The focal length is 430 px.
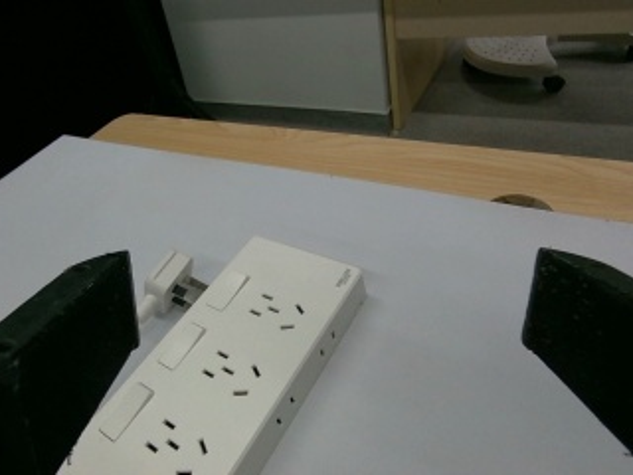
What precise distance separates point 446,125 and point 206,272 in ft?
4.496

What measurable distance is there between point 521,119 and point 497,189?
4.165 ft

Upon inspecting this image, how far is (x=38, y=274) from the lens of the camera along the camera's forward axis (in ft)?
1.158

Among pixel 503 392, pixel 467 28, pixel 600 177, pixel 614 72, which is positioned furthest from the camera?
pixel 614 72

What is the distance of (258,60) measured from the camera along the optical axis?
1.528m

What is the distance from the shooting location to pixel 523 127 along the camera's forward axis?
1.428 metres

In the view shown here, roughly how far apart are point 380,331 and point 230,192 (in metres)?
0.199

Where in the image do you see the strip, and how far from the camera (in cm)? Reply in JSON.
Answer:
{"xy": [218, 380], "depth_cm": 22.2}

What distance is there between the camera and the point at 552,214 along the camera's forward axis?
0.990ft

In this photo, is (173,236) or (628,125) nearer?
(173,236)

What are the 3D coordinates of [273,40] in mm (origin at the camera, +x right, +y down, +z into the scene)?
(-147, -672, 1458)

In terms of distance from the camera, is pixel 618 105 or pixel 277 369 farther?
pixel 618 105

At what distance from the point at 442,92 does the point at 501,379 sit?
5.382 feet

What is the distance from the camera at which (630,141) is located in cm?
128.3

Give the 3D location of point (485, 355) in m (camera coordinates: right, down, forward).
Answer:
(0.091, 0.064, 0.237)

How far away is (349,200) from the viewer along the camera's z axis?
35.0 centimetres

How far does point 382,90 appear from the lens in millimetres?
1457

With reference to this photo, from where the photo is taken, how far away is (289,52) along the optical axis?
4.821 feet
